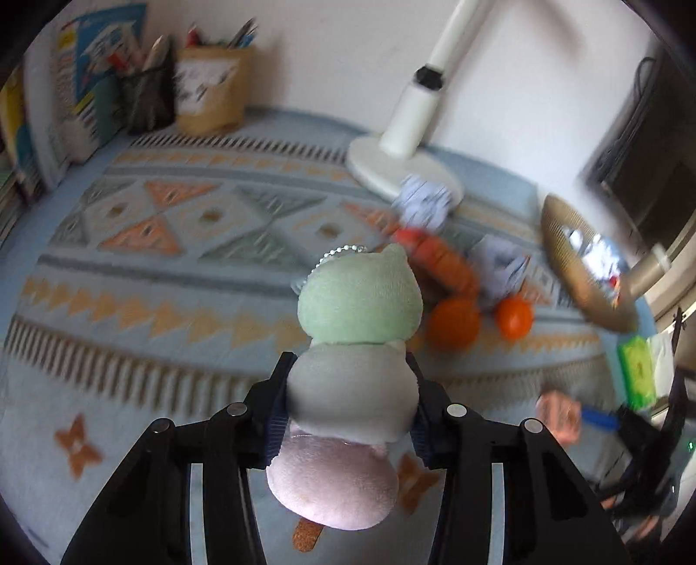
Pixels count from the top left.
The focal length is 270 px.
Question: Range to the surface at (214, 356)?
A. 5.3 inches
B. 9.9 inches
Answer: A. 5.3 inches

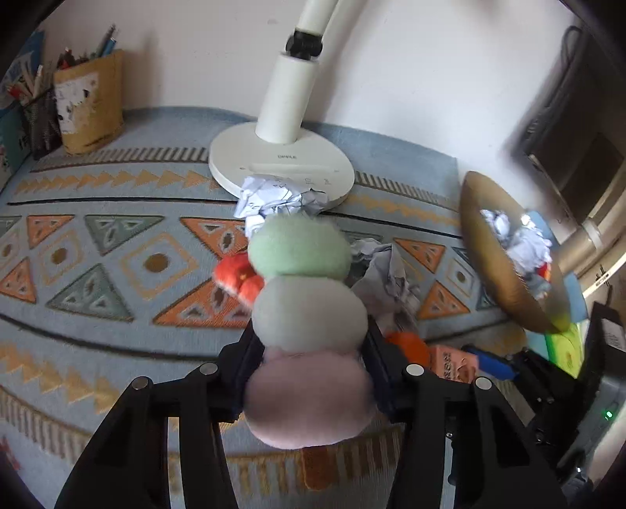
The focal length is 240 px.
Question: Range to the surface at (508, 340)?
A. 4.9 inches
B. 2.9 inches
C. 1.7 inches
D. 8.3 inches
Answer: D. 8.3 inches

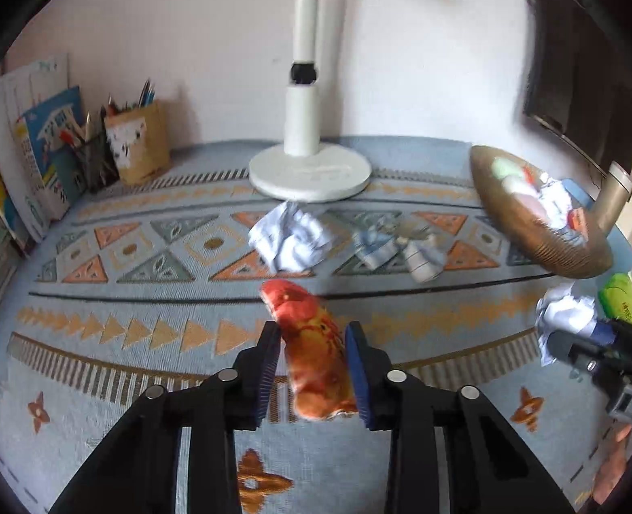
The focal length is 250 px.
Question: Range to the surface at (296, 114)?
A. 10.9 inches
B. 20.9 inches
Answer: A. 10.9 inches

